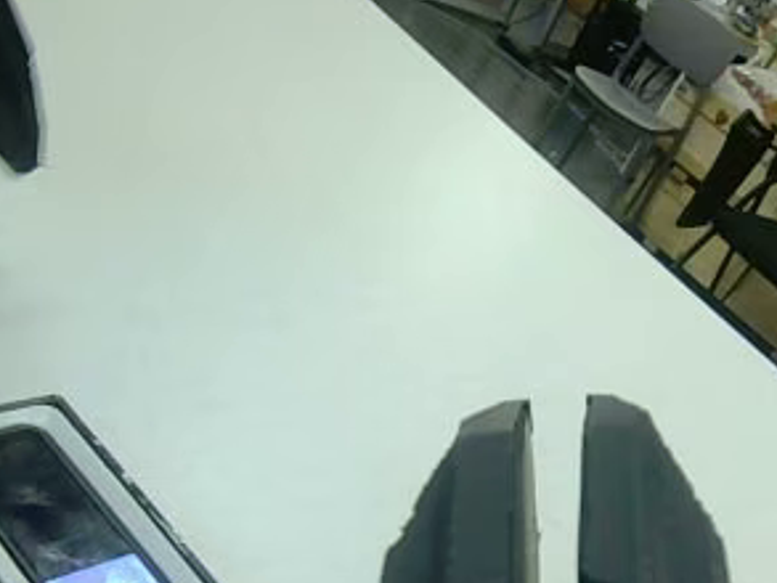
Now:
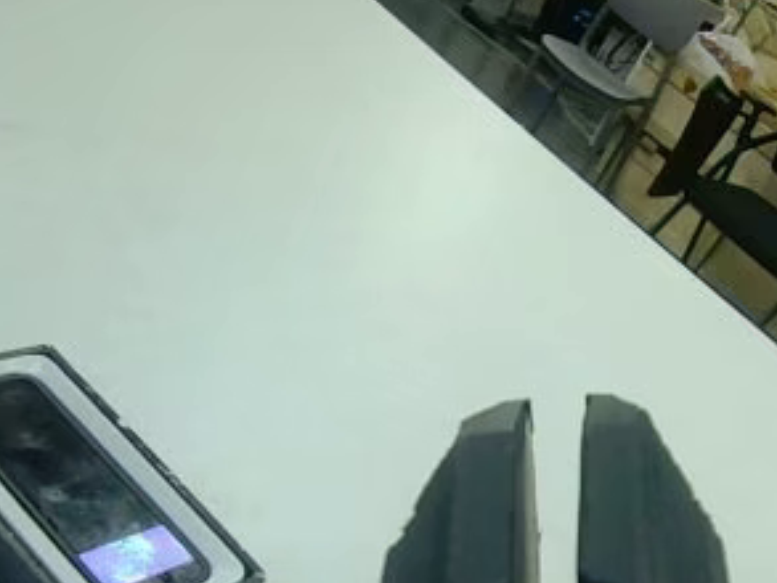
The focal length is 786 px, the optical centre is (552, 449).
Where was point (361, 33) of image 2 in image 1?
[394, 69]
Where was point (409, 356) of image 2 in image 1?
[424, 402]
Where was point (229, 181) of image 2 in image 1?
[252, 221]
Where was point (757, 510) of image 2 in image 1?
[775, 565]
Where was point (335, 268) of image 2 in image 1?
[354, 310]
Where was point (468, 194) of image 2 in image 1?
[492, 233]
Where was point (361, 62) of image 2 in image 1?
[392, 98]
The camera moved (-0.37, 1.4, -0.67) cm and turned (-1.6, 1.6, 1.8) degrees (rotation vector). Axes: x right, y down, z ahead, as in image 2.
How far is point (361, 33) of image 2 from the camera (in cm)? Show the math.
Same point in image 1: (394, 69)
Lens distortion: small
Without the rotation = (394, 69) rotated by (1.6, -1.6, -1.8) degrees = (356, 45)
Disparity in y = 45 - 33 = 12 px
Pixels from centre = 45 - 449 = -404 px
Depth = (focal length * move down - pixels from centre * move ahead) / disparity = (786 * 1.4 - (-404) * (-0.67)) / 12 = (1100.4 - 270.68) / 12 = 829.72 / 12 = 69.1 cm
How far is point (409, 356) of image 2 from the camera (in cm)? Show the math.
Same point in image 1: (424, 402)
Lens distortion: small
Without the rotation = (424, 402) rotated by (1.6, -1.6, -1.8) degrees = (399, 384)
Disparity in y = 384 - 356 = 28 px
Pixels from centre = 384 - 449 = -65 px
Depth = (focal length * move down - pixels from centre * move ahead) / disparity = (786 * 1.4 - (-65) * (-0.67)) / 28 = (1100.4 - 43.55) / 28 = 1056.85 / 28 = 37.7 cm
